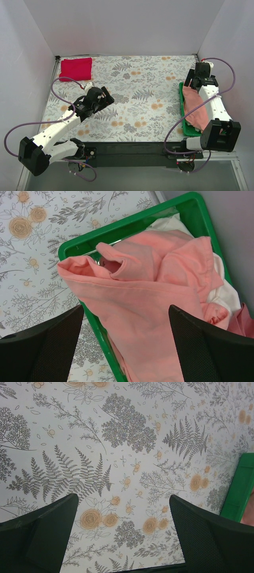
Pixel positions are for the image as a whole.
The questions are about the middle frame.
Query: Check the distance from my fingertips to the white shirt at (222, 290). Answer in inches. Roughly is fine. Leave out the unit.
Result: 7
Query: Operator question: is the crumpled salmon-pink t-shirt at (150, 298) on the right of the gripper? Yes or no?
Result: Yes
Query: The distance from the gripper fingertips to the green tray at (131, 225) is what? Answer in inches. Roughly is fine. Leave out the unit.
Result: 6
